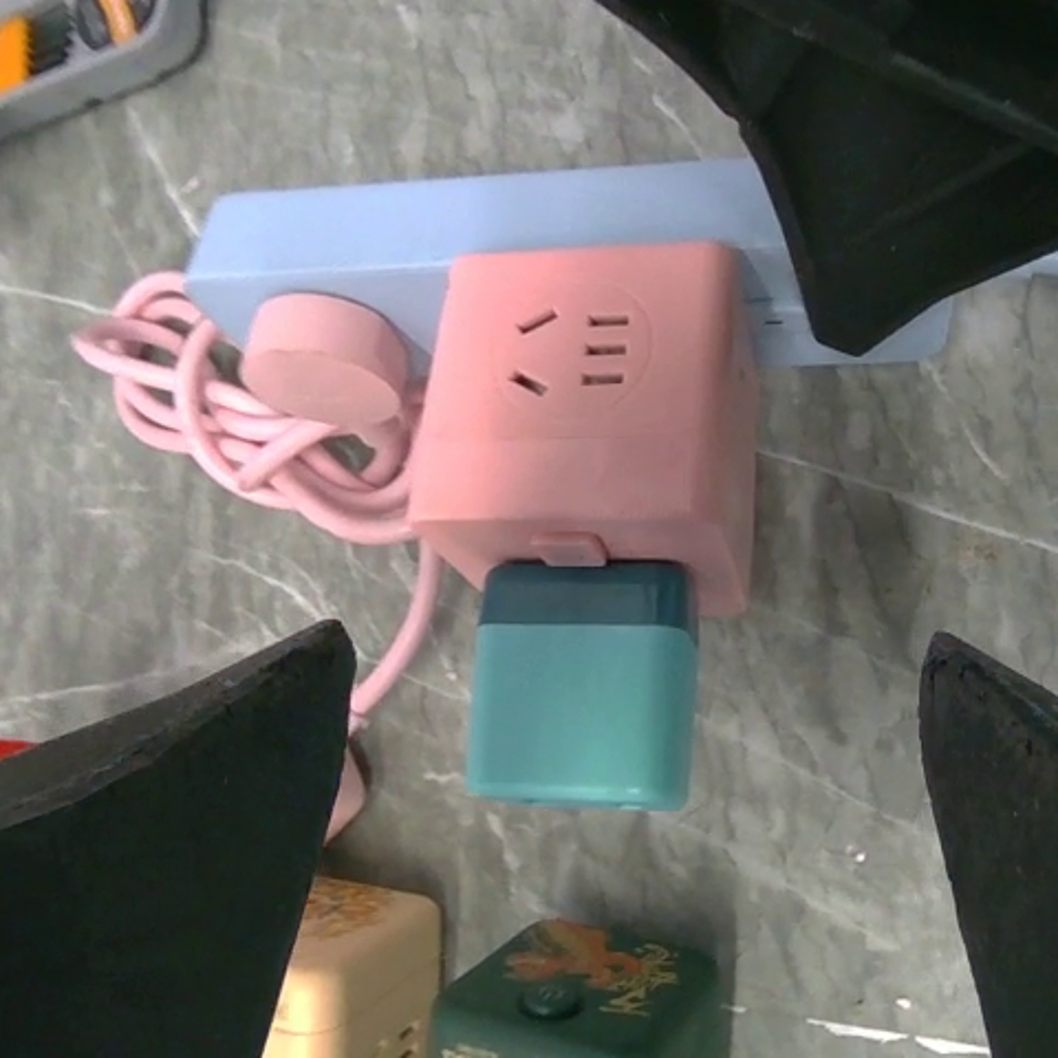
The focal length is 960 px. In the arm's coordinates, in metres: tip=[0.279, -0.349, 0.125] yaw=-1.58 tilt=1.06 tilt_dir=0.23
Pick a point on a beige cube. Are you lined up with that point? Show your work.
Beige cube: pixel (360, 970)
Spot straight below the gripper: (701, 648)
Gap right in the picture ≈ -0.110 m
Gap up in the picture ≈ -0.085 m
Picture right, in the arm's axes = (cos(yaw), sin(yaw)) = (cos(-1.58), sin(-1.58)) = (-0.009, -1.000)
Picture up, in the arm's axes = (-sin(yaw), cos(yaw)) = (1.000, -0.009)
Move = gap right * picture right + gap up * picture up = -0.110 * (-0.009, -1.000) + (-0.085) * (1.000, -0.009) = (-0.084, 0.111) m
New position = tip + move = (0.279, -0.349) + (-0.084, 0.111) = (0.195, -0.238) m
Distance to move = sqrt((-0.084)^2 + 0.111^2) = 0.139 m
Lined up (within 0.02 m)? 0.139 >= 0.02, so no
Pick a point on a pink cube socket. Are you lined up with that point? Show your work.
Pink cube socket: pixel (591, 419)
Spot straight below the gripper: (701, 648)
Gap right in the picture ≈ -0.016 m
Gap up in the picture ≈ 0.041 m
Picture right, in the arm's axes = (cos(yaw), sin(yaw)) = (cos(-1.58), sin(-1.58)) = (-0.009, -1.000)
Picture up, in the arm's axes = (-sin(yaw), cos(yaw)) = (1.000, -0.009)
Move = gap right * picture right + gap up * picture up = -0.016 * (-0.009, -1.000) + 0.041 * (1.000, -0.009) = (0.041, 0.016) m
New position = tip + move = (0.279, -0.349) + (0.041, 0.016) = (0.320, -0.333) m
Distance to move = sqrt(0.041^2 + 0.016^2) = 0.044 m
Lined up (within 0.02 m)? 0.044 >= 0.02, so no
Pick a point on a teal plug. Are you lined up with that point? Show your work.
Teal plug: pixel (585, 684)
Spot straight below the gripper: (701, 648)
Gap right in the picture ≈ -0.019 m
Gap up in the picture ≈ -0.007 m
Picture right, in the arm's axes = (cos(yaw), sin(yaw)) = (cos(-1.58), sin(-1.58)) = (-0.009, -1.000)
Picture up, in the arm's axes = (-sin(yaw), cos(yaw)) = (1.000, -0.009)
Move = gap right * picture right + gap up * picture up = -0.019 * (-0.009, -1.000) + (-0.007) * (1.000, -0.009) = (-0.007, 0.019) m
New position = tip + move = (0.279, -0.349) + (-0.007, 0.019) = (0.272, -0.330) m
Distance to move = sqrt((-0.007)^2 + 0.019^2) = 0.02025 m
Lined up (within 0.02 m)? 0.02025 >= 0.02, so no
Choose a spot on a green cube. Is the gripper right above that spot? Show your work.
Green cube: pixel (580, 992)
Spot straight below the gripper: (701, 648)
Gap right in the picture ≈ -0.045 m
Gap up in the picture ≈ -0.080 m
Picture right, in the arm's axes = (cos(yaw), sin(yaw)) = (cos(-1.58), sin(-1.58)) = (-0.009, -1.000)
Picture up, in the arm's axes = (-sin(yaw), cos(yaw)) = (1.000, -0.009)
Move = gap right * picture right + gap up * picture up = -0.045 * (-0.009, -1.000) + (-0.080) * (1.000, -0.009) = (-0.080, 0.046) m
New position = tip + move = (0.279, -0.349) + (-0.080, 0.046) = (0.199, -0.303) m
Distance to move = sqrt((-0.080)^2 + 0.046^2) = 0.092 m
Lined up (within 0.02 m)? 0.092 >= 0.02, so no
